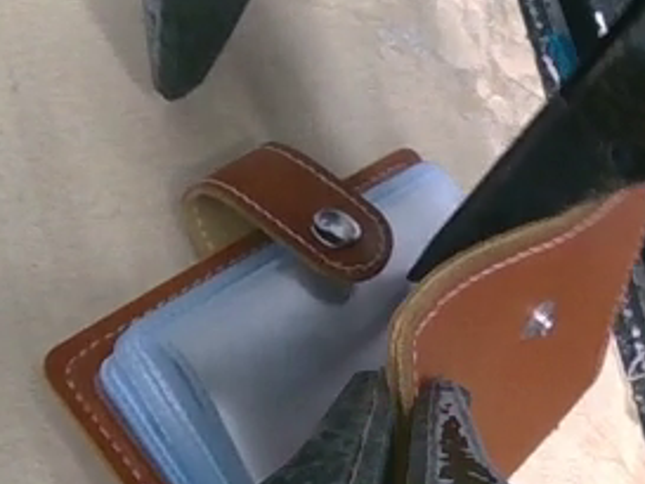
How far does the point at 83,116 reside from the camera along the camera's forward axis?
210 millimetres

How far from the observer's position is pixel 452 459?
4.24 inches

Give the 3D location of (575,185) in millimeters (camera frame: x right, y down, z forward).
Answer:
(38, -8, 148)

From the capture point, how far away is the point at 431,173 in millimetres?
232

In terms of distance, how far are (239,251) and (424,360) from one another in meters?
0.068

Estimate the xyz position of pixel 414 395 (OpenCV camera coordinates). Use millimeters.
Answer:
(13, 21, 137)

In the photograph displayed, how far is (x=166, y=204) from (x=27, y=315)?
0.117ft

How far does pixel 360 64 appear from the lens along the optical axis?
0.246m

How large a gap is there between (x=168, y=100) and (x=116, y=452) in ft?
0.247

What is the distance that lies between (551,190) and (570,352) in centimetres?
5.4

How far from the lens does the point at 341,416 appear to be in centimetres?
12.4

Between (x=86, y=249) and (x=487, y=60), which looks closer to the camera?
(x=86, y=249)

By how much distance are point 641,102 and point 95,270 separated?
0.120 metres

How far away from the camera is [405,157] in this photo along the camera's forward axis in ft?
0.785

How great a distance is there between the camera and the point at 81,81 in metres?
0.211

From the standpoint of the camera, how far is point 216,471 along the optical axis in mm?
177

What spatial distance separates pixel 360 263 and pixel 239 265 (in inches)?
0.90

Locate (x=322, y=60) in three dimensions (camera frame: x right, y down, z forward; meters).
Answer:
(0.001, -0.043, 0.241)

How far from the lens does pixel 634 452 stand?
0.261 metres

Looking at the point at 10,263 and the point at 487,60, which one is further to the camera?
the point at 487,60
